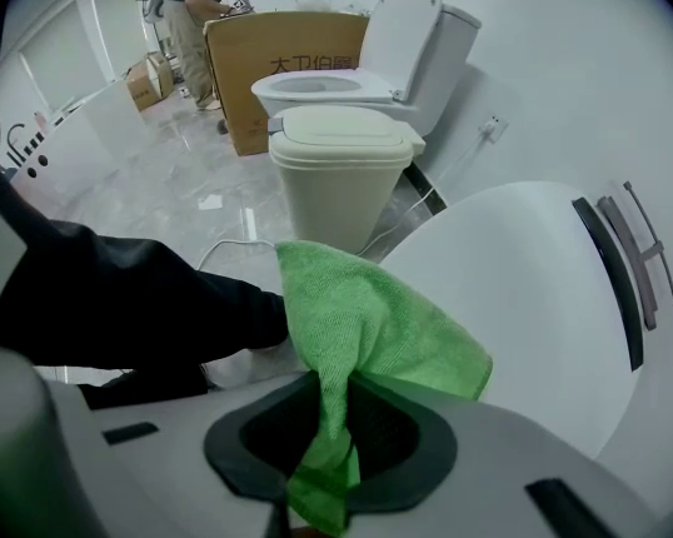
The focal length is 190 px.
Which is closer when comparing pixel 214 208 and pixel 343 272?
pixel 343 272

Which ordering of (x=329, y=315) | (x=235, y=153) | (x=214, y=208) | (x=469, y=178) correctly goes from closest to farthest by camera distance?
(x=329, y=315), (x=469, y=178), (x=214, y=208), (x=235, y=153)

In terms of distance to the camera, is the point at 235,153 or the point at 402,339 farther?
the point at 235,153

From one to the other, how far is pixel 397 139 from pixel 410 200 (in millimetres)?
545

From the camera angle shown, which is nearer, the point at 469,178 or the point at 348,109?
the point at 348,109

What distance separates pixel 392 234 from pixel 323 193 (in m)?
0.433

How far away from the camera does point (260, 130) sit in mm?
769

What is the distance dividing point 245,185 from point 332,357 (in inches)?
34.73

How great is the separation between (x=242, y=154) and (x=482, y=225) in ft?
3.536

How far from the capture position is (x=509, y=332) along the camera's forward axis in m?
0.116

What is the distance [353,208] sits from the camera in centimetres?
42.9

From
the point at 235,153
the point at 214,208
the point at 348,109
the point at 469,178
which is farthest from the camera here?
the point at 235,153

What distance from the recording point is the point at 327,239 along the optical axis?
528 millimetres

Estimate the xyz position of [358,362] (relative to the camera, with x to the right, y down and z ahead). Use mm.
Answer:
(13, 54, 101)

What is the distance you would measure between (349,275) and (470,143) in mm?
756

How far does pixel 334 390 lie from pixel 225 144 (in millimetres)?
1303

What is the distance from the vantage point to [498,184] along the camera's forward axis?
472mm

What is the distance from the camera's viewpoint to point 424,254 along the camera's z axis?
0.146m

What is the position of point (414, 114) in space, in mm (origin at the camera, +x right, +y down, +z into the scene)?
(244, -495, 489)

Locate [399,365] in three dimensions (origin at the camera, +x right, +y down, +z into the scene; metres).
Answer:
(0.040, 0.061, 0.106)

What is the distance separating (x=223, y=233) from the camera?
0.658 meters

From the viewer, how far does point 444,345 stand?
113 millimetres

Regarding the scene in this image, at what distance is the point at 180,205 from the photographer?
2.309 feet
